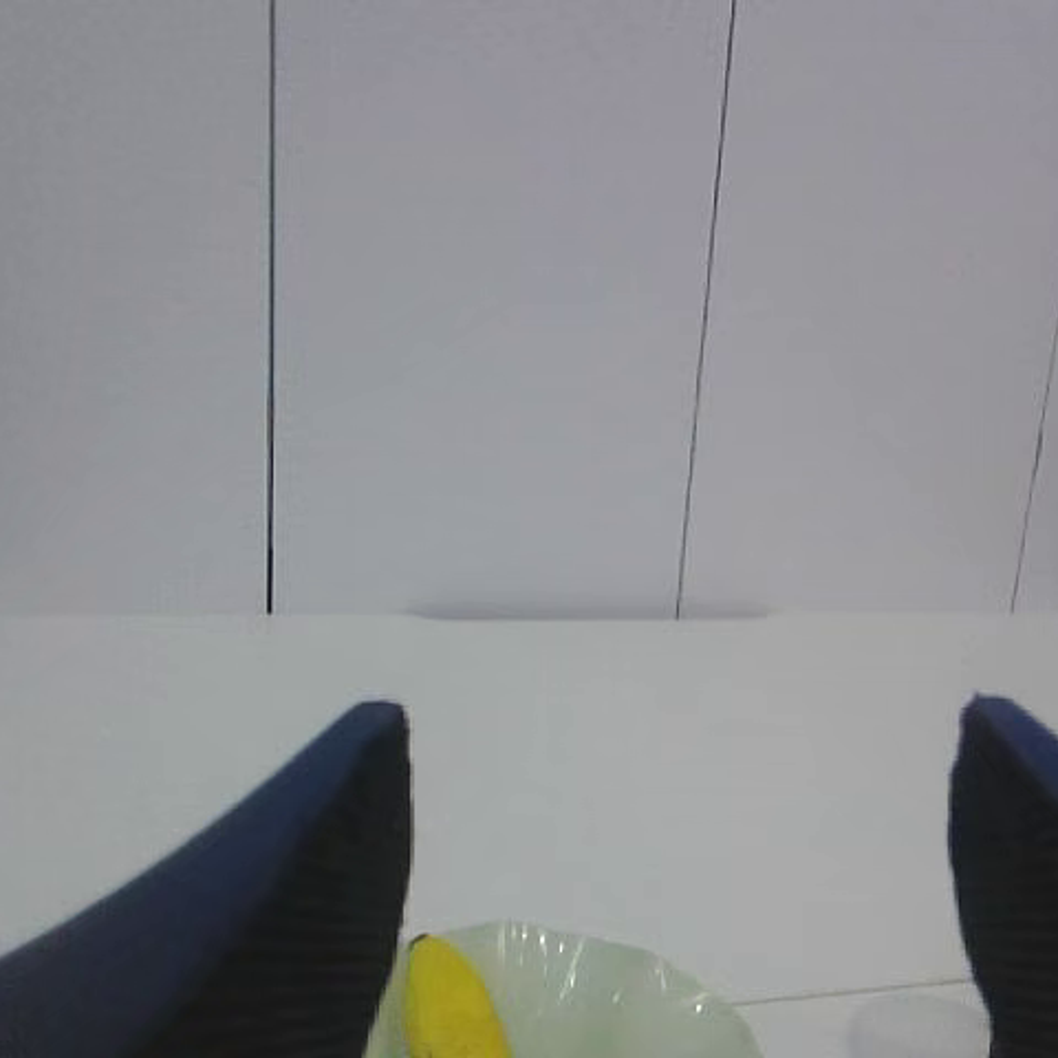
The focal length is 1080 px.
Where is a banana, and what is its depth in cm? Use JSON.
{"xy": [452, 1003], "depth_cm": 44.2}
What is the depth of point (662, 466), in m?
1.08
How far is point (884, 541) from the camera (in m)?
1.17
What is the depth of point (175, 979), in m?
0.07
